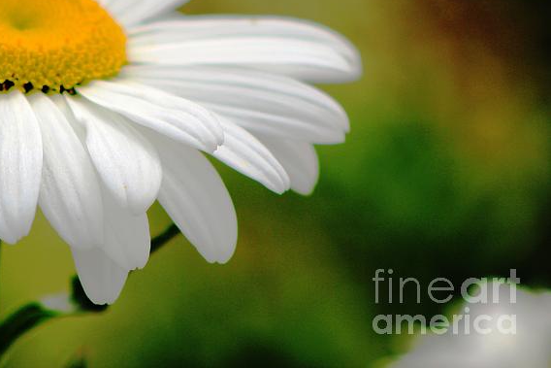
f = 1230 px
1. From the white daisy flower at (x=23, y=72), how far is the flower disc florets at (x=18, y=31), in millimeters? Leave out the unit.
10
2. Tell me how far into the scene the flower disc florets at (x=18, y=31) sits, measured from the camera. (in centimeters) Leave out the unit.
14.8
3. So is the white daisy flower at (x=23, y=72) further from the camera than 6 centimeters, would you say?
Yes
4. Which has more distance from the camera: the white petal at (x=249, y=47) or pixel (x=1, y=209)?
white petal at (x=249, y=47)
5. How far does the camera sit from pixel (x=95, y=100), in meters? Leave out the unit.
0.139
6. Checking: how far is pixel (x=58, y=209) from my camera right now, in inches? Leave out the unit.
4.9
